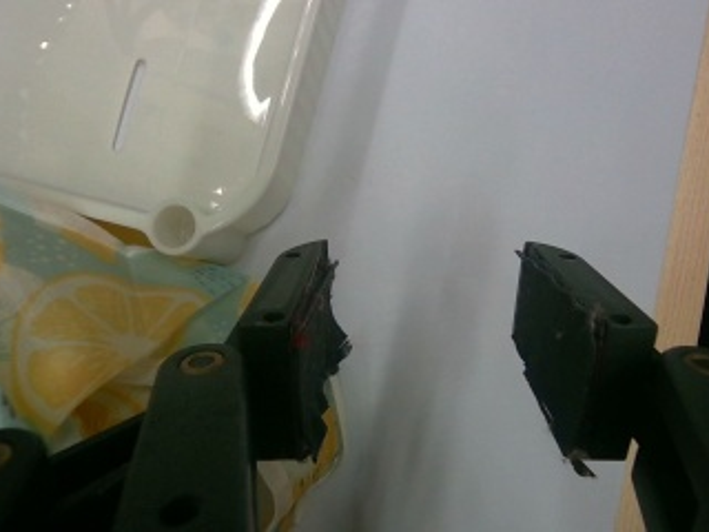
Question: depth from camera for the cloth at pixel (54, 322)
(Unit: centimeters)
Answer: About 11.1 cm

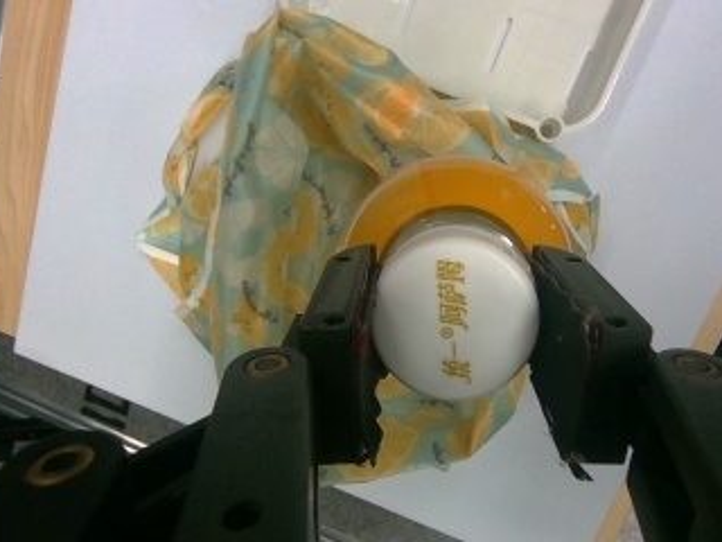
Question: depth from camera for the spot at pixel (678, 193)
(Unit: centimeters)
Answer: About 30.0 cm

